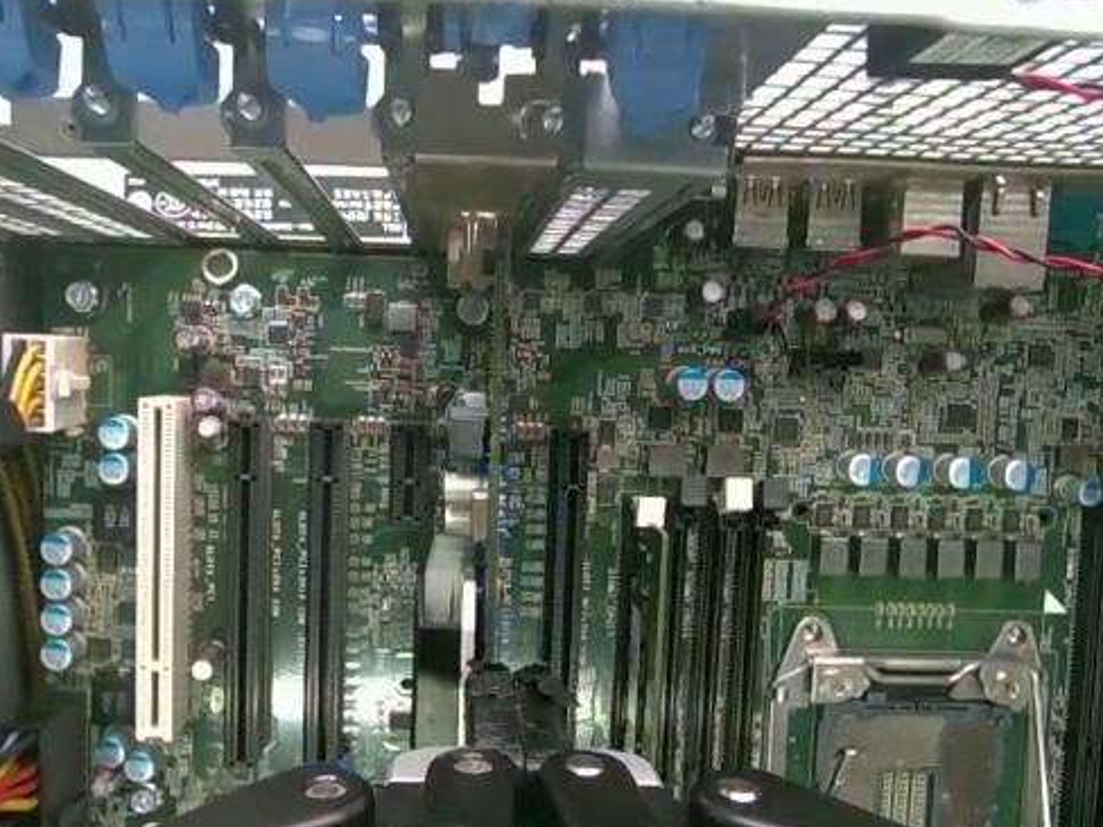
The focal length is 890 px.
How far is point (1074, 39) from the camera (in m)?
0.082
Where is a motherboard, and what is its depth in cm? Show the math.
Position in the image: (776, 523)
Edges: (46, 522), (1081, 557)
Span in pixels = √((1081 − 46)² + (557 − 522)²) = 1036 px
Real span ≈ 27.4 cm
Depth = focal length × real span ÷ span in pixels = 890 × 27.4 ÷ 1036 = 23.5 cm
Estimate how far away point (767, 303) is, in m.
0.231
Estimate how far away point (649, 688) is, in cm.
23.5
